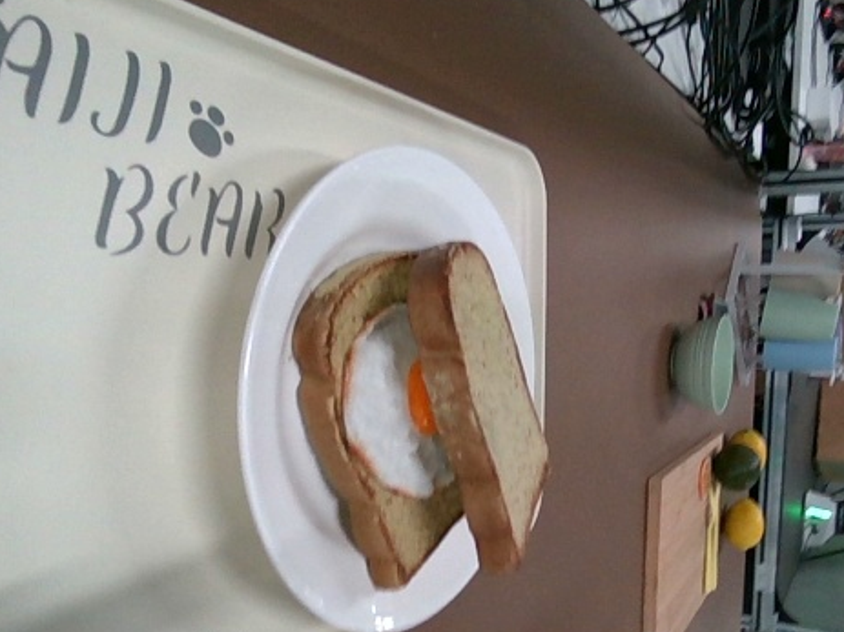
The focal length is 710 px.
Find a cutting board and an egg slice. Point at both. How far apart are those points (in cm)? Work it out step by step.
Cutting board: pixel (684, 490), depth: about 88.9 cm
Egg slice: pixel (407, 461), depth: about 32.1 cm
Gap across the image: about 29.9 cm
Depth gap = 88.9 - 32.1 = 56.8 cm
Distance = sqrt(gap across the image^2 + depth gap^2) = sqrt(29.9^2 + 56.8^2) = 64.2 cm
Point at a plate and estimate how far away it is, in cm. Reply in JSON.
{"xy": [396, 197], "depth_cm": 34.9}
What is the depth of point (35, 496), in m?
0.21
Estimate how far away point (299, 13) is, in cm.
29.6
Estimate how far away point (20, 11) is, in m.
0.20
